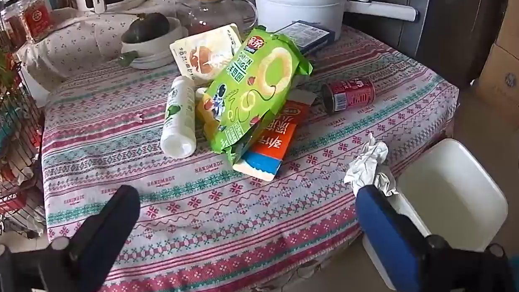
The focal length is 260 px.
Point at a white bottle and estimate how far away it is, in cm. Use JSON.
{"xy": [177, 141], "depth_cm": 34.4}
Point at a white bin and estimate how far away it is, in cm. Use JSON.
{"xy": [451, 198], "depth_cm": 42.3}
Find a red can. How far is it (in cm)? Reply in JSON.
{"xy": [342, 94], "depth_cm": 38.7}
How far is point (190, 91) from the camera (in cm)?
42.2
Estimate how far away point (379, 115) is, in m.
0.409
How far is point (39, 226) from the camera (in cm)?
49.9
